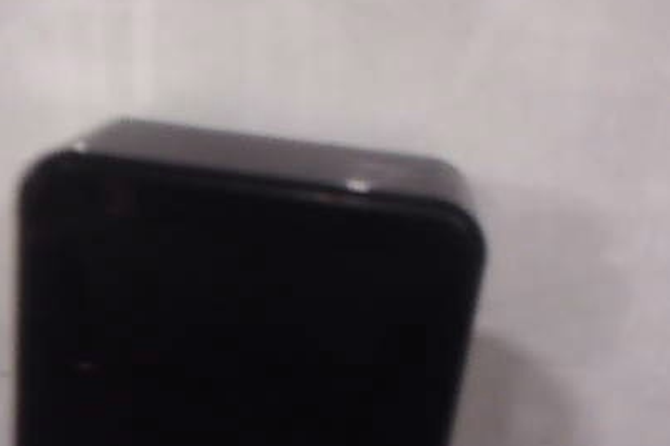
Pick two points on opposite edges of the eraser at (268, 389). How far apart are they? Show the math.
Real size ≈ 5.9 cm
Endpoints: (17, 389), (460, 389)
Size in pixels = 460 - 17 = 443 px
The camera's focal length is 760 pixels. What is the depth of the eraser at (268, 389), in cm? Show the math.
Distance = focal length × real size / size in pixels = 760 × 5.9 / 443 = 10.1 cm
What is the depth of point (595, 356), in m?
0.110
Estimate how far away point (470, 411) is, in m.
0.114
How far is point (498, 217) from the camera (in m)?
0.105
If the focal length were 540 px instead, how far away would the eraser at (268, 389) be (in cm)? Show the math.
Distance = focal length × real size / size in pixels = 540 × 5.9 / 443 = 7.2 cm
